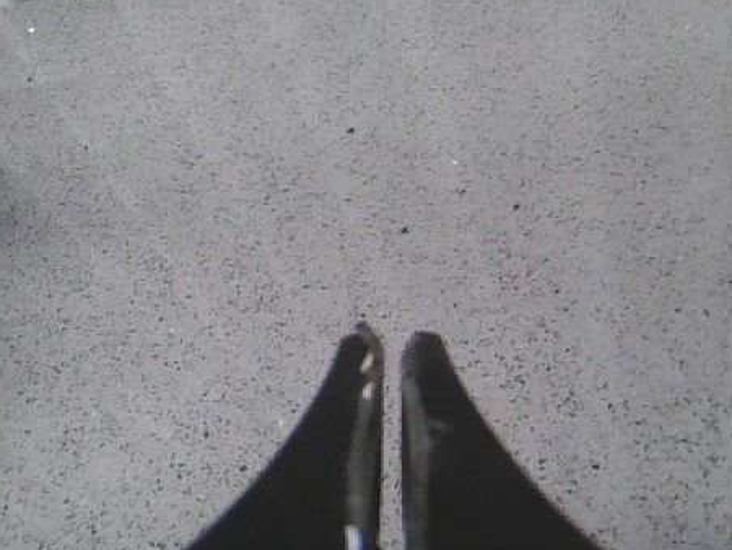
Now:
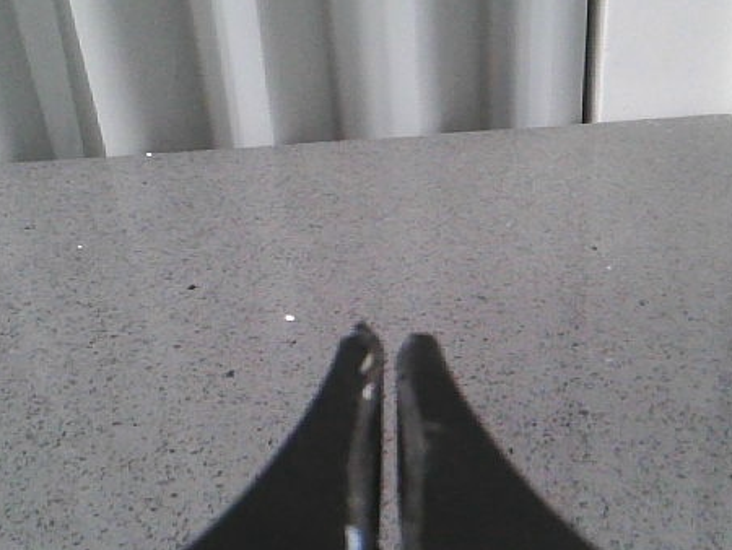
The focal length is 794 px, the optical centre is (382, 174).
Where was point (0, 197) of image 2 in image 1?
[146, 32]
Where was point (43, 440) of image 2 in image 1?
[243, 305]
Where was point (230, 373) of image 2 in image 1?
[404, 229]
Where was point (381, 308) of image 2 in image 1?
[550, 146]
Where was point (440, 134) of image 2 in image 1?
out of view
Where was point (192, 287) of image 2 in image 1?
[351, 130]
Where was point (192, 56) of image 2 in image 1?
out of view
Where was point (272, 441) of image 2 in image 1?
[457, 305]
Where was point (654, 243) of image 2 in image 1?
out of view
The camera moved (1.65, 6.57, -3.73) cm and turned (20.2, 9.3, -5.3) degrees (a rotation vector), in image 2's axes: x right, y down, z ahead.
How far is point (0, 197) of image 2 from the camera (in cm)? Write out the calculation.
In image 1: (146, 32)
Lens distortion: small
With the camera's turn undone = (146, 32) rotated by (-20.2, -9.3, 5.3) degrees = (0, 286)
Disparity in y = 286 - 197 = 89 px
Pixels from centre = 286 - 174 = 112 px
Depth = (focal length · move down - pixels from centre · move ahead) / disparity = (794 · 6.57 - 112 · (-3.73)) / 89 = (5216.58 - (-417.76)) / 89 = 5634.34 / 89 = 63.3 cm
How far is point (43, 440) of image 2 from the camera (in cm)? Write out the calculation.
In image 1: (243, 305)
Lens distortion: small
With the camera's turn undone = (243, 305) rotated by (-20.2, -9.3, 5.3) degrees = (46, 616)
Disparity in y = 616 - 440 = 176 px
Pixels from centre = 616 - 174 = 442 px
Depth = (focal length · move down - pixels from centre · move ahead) / disparity = (794 · 6.57 - 442 · (-3.73)) / 176 = (5216.58 - (-1648.66)) / 176 = 6865.24 / 176 = 39.0 cm
